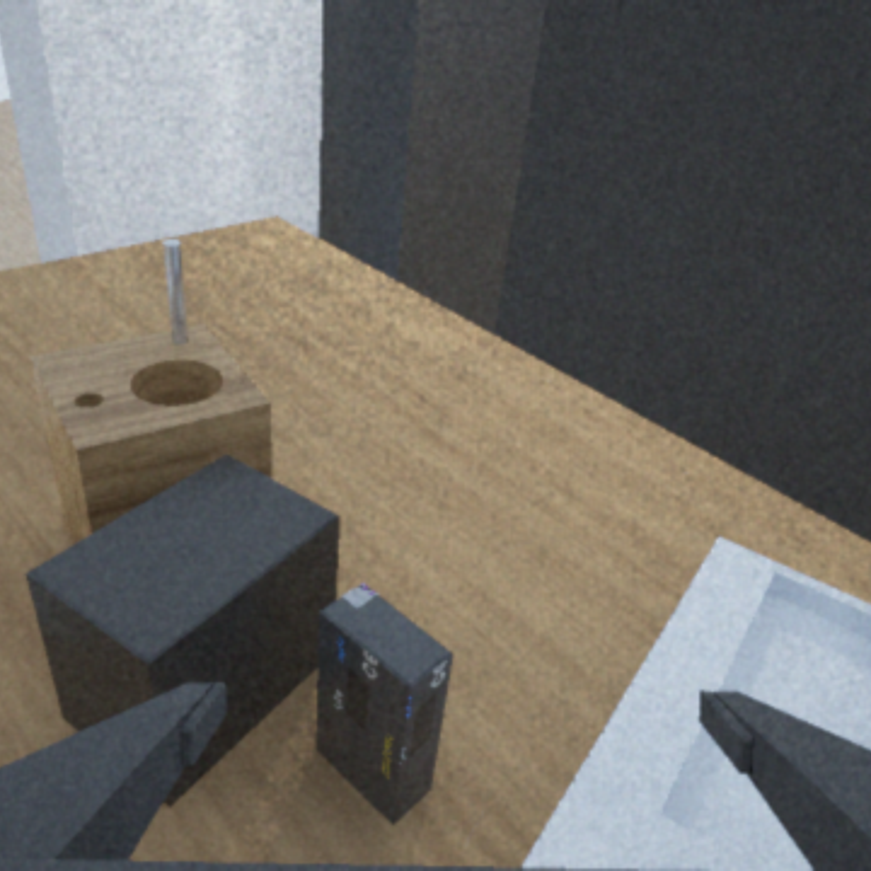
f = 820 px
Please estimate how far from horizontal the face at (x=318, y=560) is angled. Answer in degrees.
90
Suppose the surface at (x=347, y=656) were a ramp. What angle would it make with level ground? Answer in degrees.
90
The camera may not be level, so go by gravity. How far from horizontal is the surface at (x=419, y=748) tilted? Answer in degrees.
90
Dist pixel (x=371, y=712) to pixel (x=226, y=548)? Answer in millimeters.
63
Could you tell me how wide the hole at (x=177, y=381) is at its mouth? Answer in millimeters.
32
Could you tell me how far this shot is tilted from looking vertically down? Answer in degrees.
56
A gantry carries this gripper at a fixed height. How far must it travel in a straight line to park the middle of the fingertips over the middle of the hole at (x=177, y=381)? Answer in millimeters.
174
